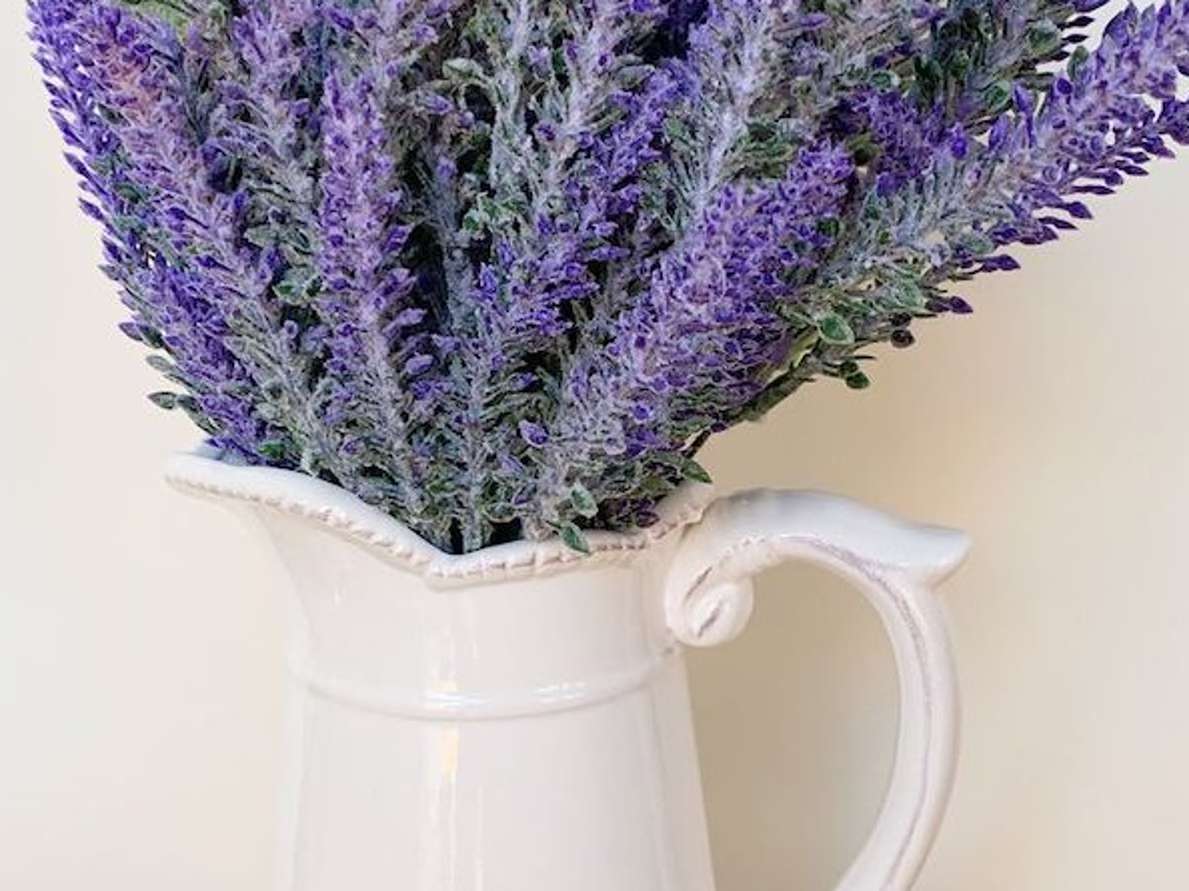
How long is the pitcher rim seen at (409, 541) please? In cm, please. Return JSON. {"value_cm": 11.9}
